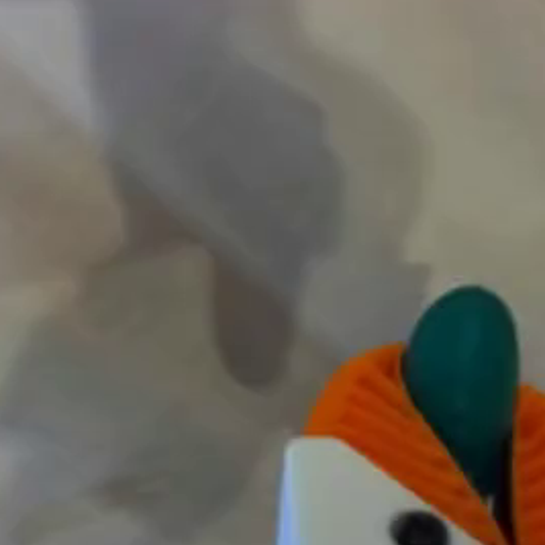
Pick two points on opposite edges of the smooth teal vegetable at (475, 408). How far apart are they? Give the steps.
True size ~ 2.0 cm
Edge pixels: (415, 408), (515, 408)
Size in the image = 515 - 415 = 100 px
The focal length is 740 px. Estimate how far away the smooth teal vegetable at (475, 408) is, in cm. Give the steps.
Depth = focal length * true size / size in the image = 740 * 2.0 / 100 = 14.8 cm
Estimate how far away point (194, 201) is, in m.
0.223
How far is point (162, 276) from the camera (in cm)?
23.0
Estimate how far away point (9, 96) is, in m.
0.194
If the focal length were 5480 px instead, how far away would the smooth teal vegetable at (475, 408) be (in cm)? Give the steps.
Depth = focal length * true size / size in the image = 5480 * 2.0 / 100 = 109.6 cm
